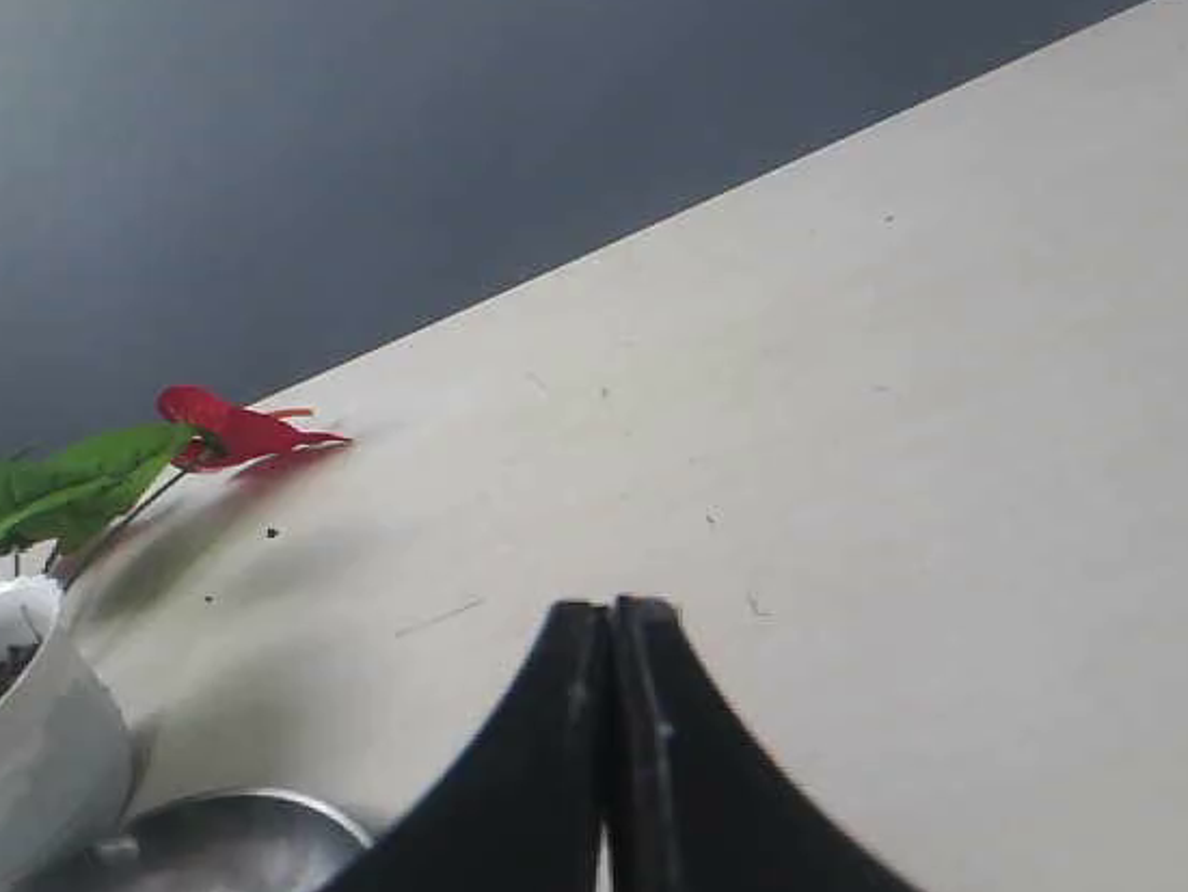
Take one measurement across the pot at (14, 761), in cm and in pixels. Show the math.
Real size ≈ 11.8 cm
Edges: (32, 575), (32, 873)
Size in pixels = 873 - 575 = 298 px
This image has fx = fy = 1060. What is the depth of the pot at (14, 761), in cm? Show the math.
Depth = focal length × real size / size in pixels = 1060 × 11.8 / 298 = 42.0 cm
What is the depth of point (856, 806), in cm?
30.1
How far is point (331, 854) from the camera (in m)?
0.35
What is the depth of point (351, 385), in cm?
69.5
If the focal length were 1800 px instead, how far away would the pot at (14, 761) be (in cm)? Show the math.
Depth = focal length × real size / size in pixels = 1800 × 11.8 / 298 = 71.3 cm
